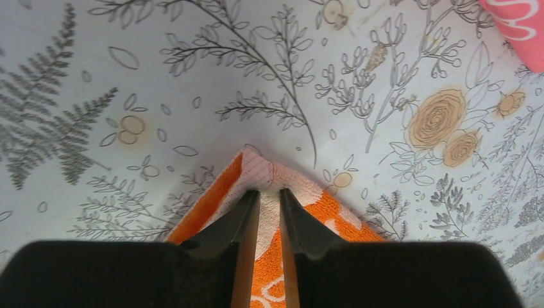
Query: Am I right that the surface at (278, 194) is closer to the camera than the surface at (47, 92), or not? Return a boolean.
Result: False
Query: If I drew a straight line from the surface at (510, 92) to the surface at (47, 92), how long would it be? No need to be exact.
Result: 0.24 m.
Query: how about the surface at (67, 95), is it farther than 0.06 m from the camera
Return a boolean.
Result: True
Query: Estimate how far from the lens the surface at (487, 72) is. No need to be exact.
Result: 0.15 m.
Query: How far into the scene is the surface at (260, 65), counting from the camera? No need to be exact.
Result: 0.11 m.
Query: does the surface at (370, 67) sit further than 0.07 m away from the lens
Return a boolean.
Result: True
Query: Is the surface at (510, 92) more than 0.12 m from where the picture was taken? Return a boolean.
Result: True
